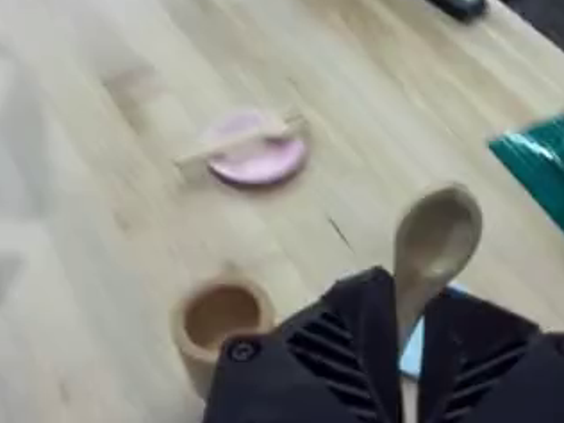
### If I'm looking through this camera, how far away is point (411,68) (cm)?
It's roughly 59.2 cm from the lens.

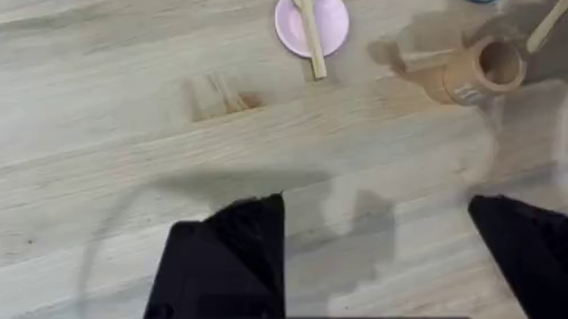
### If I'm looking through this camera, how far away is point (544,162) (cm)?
It's roughly 46.6 cm from the lens.

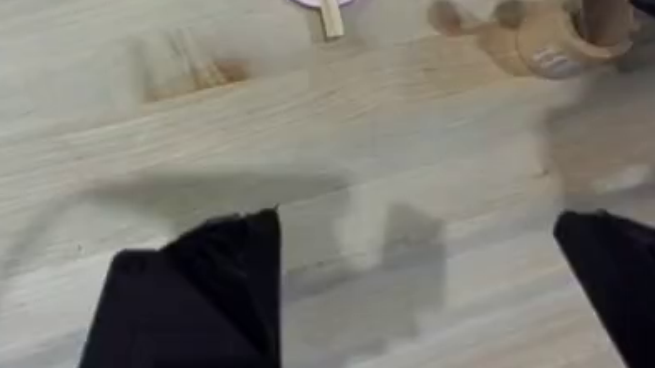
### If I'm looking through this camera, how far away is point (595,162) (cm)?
It's roughly 47.6 cm from the lens.

